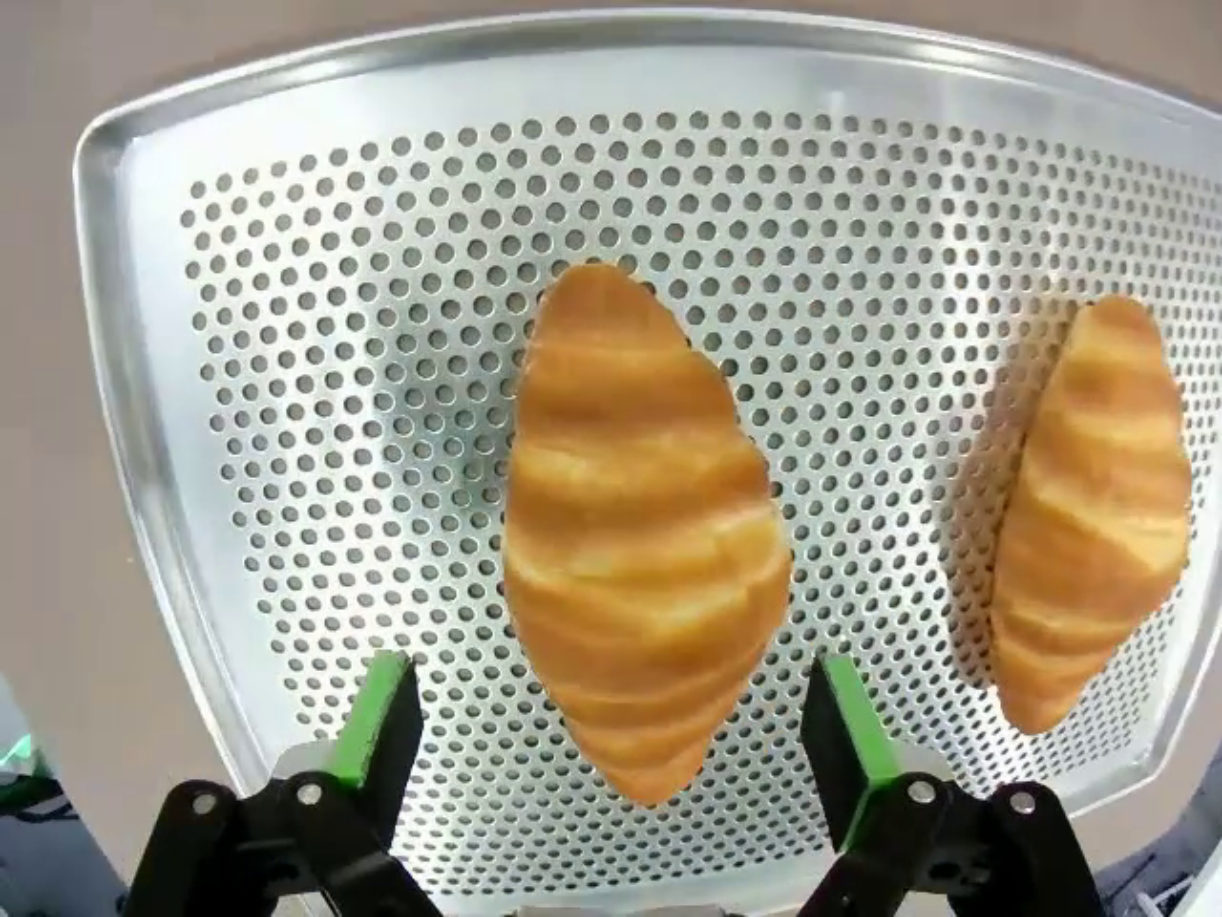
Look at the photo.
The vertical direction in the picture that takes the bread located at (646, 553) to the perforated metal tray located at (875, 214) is up.
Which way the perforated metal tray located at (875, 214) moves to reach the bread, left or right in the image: left.
